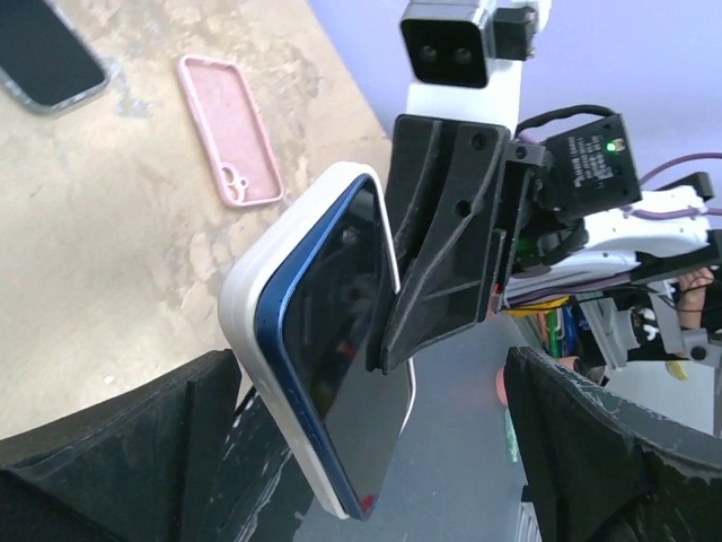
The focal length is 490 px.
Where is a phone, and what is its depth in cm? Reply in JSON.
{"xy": [14, 33], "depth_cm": 33.8}
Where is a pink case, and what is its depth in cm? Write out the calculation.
Pixel: (223, 107)
Opposite edges: (205, 58), (257, 205)
Apparent size = sqrt((257 - 205)^2 + (205 - 58)^2) = 156 px
Actual size: about 15.6 cm
Depth = focal length * actual size / apparent size = 490 * 15.6 / 156 = 49.0 cm
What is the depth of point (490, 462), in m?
0.75
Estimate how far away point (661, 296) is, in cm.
79.3
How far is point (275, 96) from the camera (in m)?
0.56
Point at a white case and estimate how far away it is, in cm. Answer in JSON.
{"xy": [249, 276], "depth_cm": 12.4}
